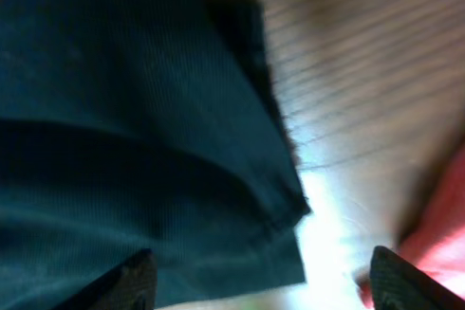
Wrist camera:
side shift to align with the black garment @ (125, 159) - left: 5.8 centimeters
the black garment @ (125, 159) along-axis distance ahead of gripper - 4.6 centimeters
